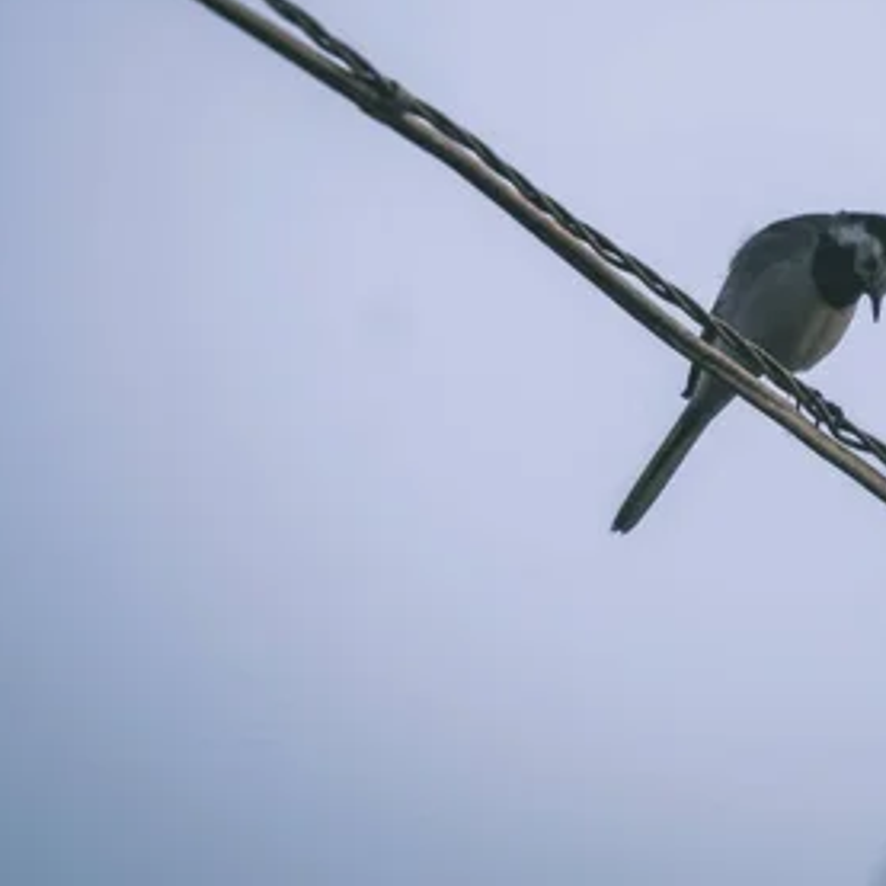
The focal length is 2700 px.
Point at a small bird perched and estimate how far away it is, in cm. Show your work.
Pixel: (782, 315)
Edge pixels: (612, 529), (874, 215)
Size in pixels = sqrt((874 - 612)^2 + (529 - 215)^2) = 409 px
Physical size ≈ 15.0 cm
Distance from the camera = focal length * physical size / size in pixels = 2700 * 15.0 / 409 = 99.0 cm
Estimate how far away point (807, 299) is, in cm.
98.2
